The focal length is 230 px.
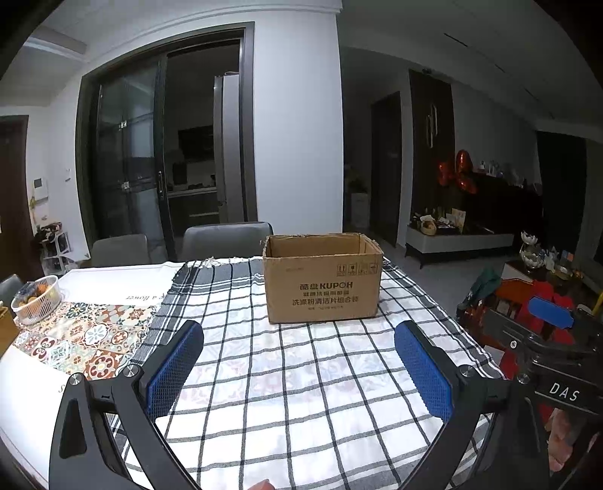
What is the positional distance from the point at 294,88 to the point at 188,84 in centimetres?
278.3

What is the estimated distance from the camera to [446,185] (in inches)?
88.39

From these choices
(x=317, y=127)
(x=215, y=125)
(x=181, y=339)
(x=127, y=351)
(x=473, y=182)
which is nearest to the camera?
(x=181, y=339)

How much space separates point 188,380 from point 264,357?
0.147 m

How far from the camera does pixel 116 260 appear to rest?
78.2 cm

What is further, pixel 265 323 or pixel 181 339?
pixel 265 323

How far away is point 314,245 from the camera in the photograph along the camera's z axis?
22.19 inches

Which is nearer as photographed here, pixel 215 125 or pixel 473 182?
pixel 215 125

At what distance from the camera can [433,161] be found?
7.267 feet

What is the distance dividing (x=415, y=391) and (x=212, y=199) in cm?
350.1

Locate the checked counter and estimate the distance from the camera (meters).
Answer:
[301,377], 0.347 meters

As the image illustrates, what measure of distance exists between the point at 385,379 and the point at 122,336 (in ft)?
1.852

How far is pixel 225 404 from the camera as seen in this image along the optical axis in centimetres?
28.9

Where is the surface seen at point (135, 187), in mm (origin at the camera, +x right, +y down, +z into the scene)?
(-1274, -542, 1420)

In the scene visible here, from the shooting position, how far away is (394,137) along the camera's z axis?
2603 mm

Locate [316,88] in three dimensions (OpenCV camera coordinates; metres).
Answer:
(0.120, -1.123, 1.248)

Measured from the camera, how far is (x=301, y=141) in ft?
4.542

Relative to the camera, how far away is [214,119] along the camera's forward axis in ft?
4.822
